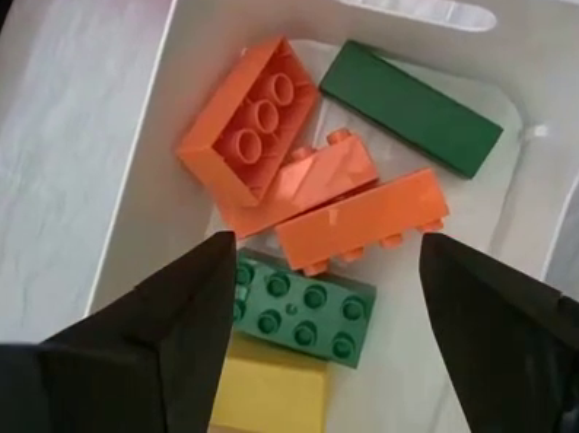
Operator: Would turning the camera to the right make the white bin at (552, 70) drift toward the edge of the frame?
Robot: no
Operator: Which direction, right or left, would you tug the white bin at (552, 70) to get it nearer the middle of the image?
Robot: left
